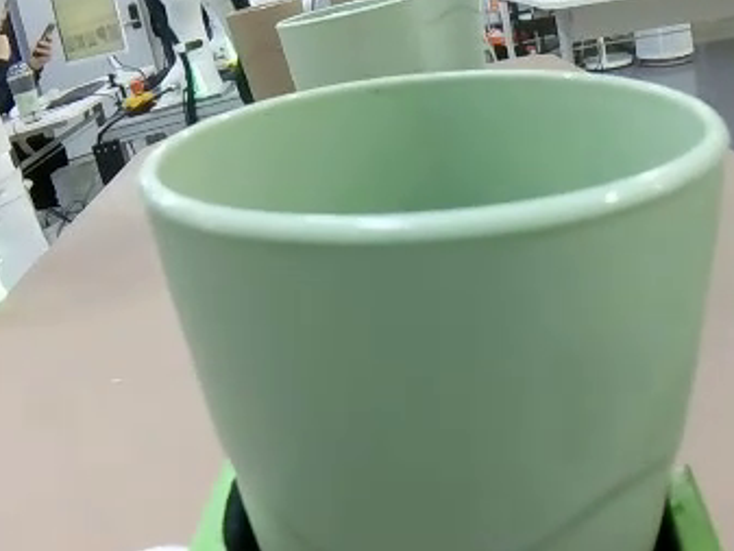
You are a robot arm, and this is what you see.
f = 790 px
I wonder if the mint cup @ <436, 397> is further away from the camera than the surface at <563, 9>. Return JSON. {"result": false}
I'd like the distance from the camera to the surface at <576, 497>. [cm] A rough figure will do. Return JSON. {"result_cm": 8}
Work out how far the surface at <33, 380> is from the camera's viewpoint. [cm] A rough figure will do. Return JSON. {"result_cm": 46}
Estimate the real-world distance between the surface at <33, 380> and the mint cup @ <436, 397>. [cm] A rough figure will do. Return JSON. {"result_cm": 45}
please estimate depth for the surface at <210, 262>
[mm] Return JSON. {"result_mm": 76}
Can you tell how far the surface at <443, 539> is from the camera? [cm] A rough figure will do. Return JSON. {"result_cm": 8}
